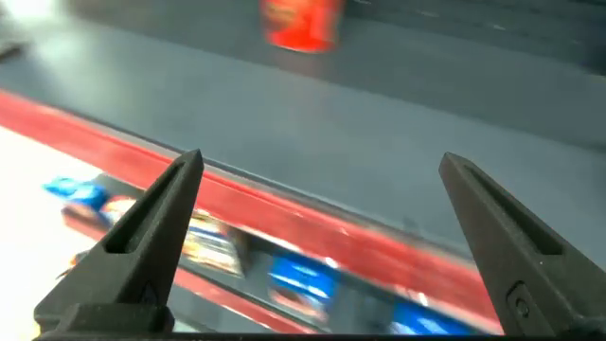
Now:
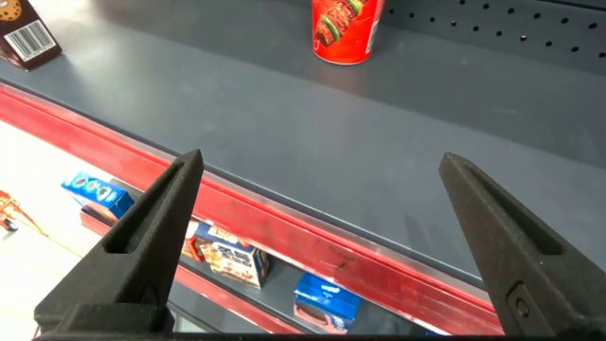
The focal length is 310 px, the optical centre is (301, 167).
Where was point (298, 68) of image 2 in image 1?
[260, 57]
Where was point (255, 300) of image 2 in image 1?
[238, 289]
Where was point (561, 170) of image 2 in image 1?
[501, 141]
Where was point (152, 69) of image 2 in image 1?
[118, 62]
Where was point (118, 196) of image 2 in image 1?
[96, 193]
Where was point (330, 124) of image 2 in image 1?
[289, 107]
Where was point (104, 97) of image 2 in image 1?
[70, 89]
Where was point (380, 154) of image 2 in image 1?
[334, 133]
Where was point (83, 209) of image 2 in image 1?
[65, 209]
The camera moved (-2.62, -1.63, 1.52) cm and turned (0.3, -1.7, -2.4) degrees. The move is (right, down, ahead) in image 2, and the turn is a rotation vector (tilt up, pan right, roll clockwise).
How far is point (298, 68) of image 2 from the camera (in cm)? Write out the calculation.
In image 1: (260, 57)
Lens distortion: small
With the camera's turn undone = (260, 57) rotated by (-0.3, 1.7, 2.4) degrees = (274, 58)
Shift in x = 274 - 298 = -24 px
Pixels from centre = 274 - 301 = -27 px
Depth = (focal length · move right - pixels from centre · move ahead) / shift = (310 · (-2.62) - (-27) · 1.52) / (-24) = (-812.2 - (-41.04)) / (-24) = -771.16 / (-24) = 32.1 cm
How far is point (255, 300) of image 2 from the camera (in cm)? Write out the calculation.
In image 1: (238, 289)
Lens distortion: small
With the camera's turn undone = (238, 289) rotated by (-0.3, 1.7, 2.4) degrees = (242, 288)
Shift in x = 242 - 255 = -13 px
Pixels from centre = 242 - 301 = -59 px
Depth = (focal length · move right - pixels from centre · move ahead) / shift = (310 · (-2.62) - (-59) · 1.52) / (-13) = (-812.2 - (-89.68)) / (-13) = -722.52 / (-13) = 55.6 cm
